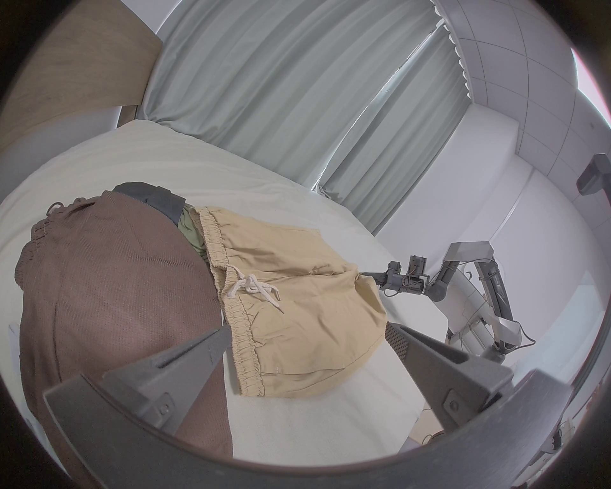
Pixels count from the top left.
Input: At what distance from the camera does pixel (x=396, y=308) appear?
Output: 556mm
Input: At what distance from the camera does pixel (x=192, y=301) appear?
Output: 174mm
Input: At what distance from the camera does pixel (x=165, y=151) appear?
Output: 455mm
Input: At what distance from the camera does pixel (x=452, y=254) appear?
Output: 396mm
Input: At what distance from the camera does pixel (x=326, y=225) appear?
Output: 835mm
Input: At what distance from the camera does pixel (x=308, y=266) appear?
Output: 355mm
